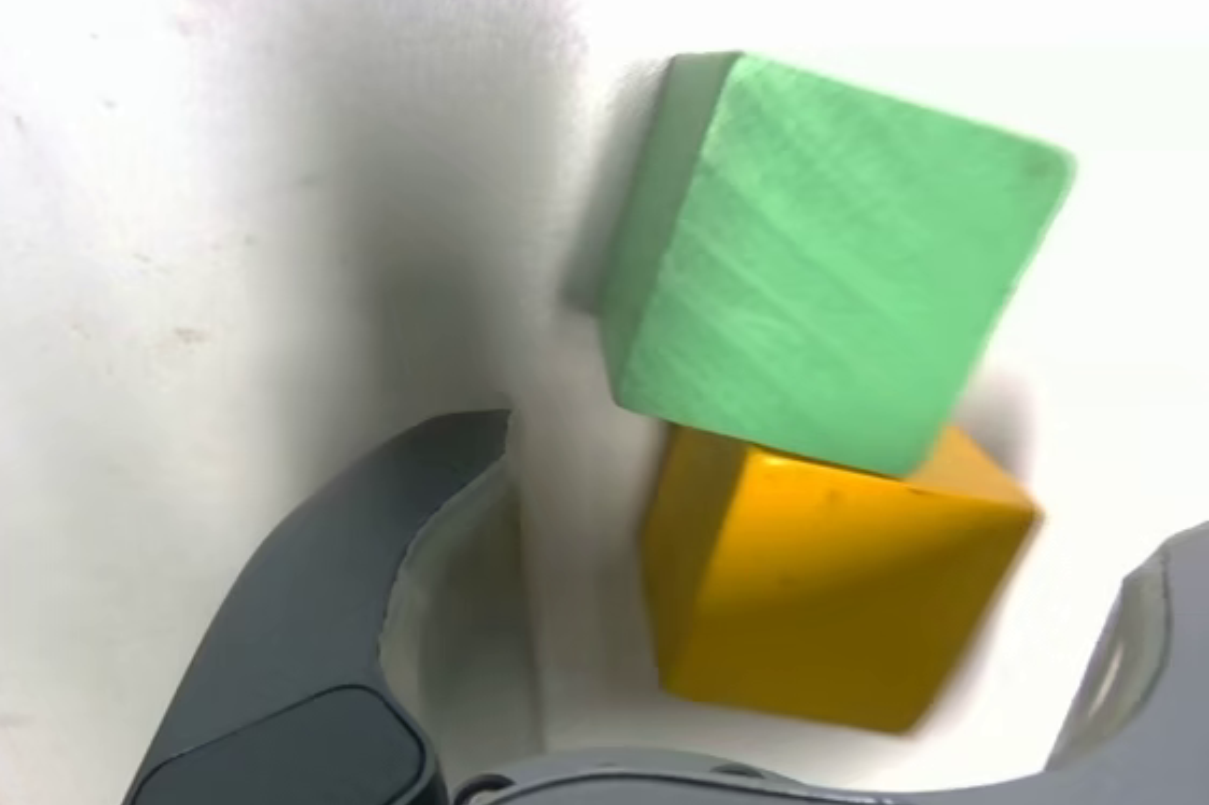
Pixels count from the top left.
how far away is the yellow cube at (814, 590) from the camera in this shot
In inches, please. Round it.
Its depth is about 5in.

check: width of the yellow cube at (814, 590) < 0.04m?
No.

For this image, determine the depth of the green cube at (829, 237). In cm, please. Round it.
The green cube at (829, 237) sits about 9cm away.

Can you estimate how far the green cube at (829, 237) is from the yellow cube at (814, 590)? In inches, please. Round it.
Around 2in.

